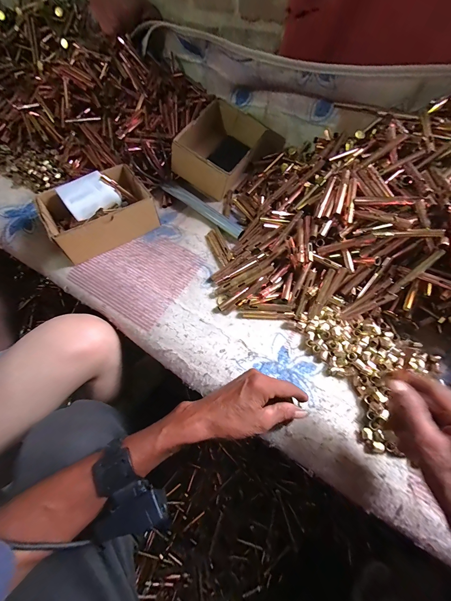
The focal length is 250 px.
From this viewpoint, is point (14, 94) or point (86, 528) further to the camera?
point (14, 94)

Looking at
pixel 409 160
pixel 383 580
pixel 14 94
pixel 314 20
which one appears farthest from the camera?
pixel 14 94

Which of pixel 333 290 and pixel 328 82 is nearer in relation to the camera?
pixel 333 290

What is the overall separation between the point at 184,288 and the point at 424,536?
17.41 inches

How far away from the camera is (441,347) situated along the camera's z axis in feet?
1.286

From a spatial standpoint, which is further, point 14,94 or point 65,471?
point 14,94

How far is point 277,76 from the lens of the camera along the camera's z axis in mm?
511

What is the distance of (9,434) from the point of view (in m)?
0.386

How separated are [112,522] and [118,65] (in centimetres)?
85.9

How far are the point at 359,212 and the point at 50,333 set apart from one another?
51.3 cm

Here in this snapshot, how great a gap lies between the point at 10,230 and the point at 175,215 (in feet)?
1.093

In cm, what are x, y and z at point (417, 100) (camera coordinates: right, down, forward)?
(34.3, -35.7, 45.4)

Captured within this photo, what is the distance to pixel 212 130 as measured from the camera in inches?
22.26

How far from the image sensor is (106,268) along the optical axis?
0.464 metres

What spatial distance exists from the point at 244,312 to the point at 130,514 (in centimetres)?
29.2

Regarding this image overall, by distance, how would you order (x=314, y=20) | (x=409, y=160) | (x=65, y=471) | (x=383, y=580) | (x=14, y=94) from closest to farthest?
(x=65, y=471)
(x=409, y=160)
(x=314, y=20)
(x=383, y=580)
(x=14, y=94)

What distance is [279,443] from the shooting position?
340 mm

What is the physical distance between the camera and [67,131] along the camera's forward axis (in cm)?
59.5

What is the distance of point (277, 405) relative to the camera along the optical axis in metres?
0.312

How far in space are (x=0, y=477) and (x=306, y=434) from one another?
1.538ft

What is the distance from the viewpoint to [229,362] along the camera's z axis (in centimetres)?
38.6

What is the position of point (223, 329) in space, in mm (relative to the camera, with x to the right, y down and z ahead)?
(-4, 48, 415)

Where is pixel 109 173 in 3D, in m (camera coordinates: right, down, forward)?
(-0.235, -0.258, 0.518)
